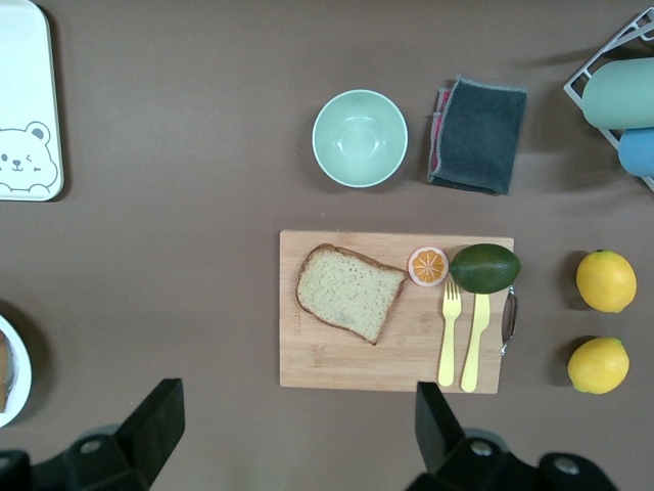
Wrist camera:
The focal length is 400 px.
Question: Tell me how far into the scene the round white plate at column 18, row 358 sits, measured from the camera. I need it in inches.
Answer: 23.3 in

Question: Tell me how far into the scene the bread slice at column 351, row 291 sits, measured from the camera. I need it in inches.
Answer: 21.9 in

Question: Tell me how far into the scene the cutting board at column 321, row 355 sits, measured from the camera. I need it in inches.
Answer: 23.3 in

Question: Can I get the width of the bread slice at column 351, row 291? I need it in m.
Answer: 0.141 m

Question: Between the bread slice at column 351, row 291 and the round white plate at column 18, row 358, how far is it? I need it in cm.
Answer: 51.3 cm

